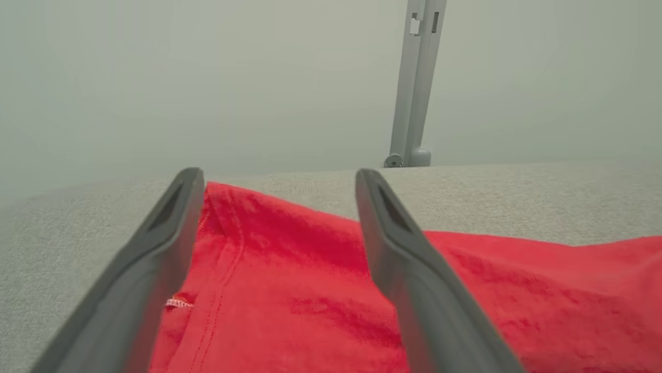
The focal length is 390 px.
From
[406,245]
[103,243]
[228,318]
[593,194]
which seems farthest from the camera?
[593,194]

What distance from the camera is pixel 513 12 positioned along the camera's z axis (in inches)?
27.20

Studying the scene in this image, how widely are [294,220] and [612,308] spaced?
184 millimetres

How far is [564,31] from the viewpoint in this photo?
0.725m

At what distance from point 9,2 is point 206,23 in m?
0.316

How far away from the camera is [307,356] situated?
0.686ft

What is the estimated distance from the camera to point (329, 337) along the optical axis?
219 mm

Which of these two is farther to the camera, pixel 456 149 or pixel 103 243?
pixel 456 149

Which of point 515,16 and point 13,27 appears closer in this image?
point 13,27

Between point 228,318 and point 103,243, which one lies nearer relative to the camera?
point 228,318

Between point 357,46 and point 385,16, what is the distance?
0.215ft

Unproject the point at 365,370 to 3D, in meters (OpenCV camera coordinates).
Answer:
(0.017, 0.093, 0.206)

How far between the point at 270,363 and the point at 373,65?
577mm

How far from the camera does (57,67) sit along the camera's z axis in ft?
1.883

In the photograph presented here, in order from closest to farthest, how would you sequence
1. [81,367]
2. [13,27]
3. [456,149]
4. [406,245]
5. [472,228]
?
[81,367], [406,245], [472,228], [13,27], [456,149]

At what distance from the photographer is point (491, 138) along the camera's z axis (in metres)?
0.814

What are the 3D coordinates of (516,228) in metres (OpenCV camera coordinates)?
(0.156, 0.035, 0.358)

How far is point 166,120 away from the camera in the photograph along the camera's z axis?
658mm

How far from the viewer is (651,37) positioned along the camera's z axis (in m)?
0.759

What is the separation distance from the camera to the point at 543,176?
461 millimetres

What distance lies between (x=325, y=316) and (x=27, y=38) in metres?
0.664

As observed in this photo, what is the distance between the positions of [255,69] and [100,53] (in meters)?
0.263

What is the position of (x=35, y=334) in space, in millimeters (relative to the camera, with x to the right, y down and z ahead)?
(-192, 99, 226)
